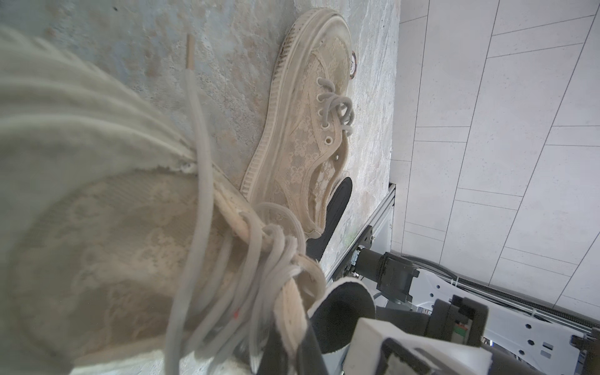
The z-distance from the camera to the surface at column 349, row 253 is 50cm.
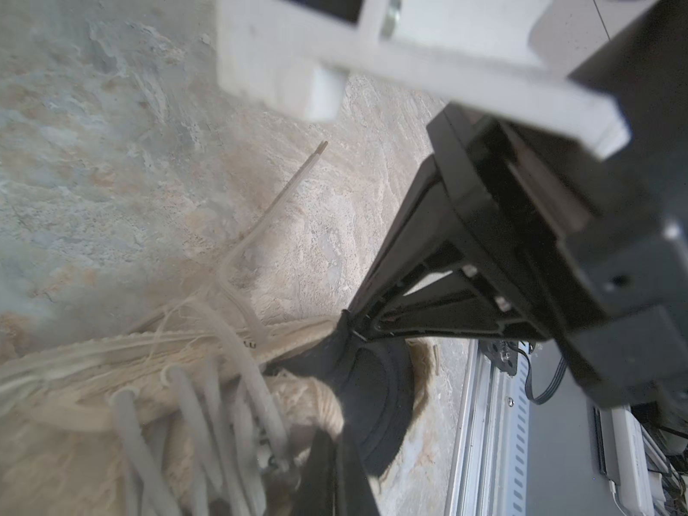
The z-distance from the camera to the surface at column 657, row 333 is 6cm.
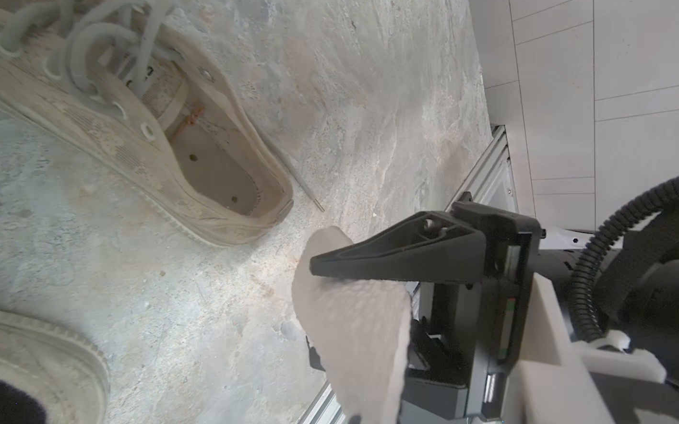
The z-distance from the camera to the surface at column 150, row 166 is 19cm.
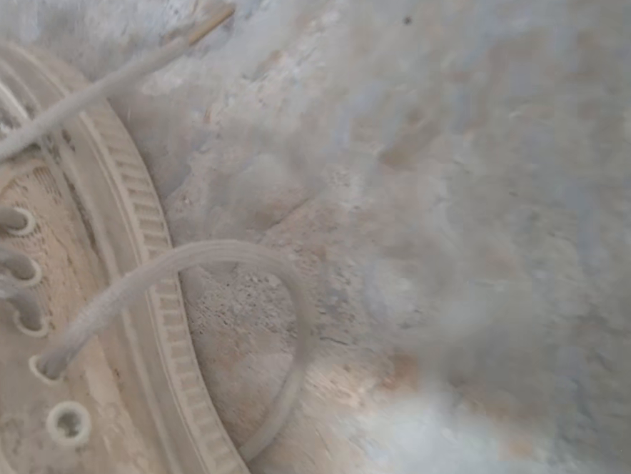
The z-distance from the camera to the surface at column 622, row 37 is 14cm.
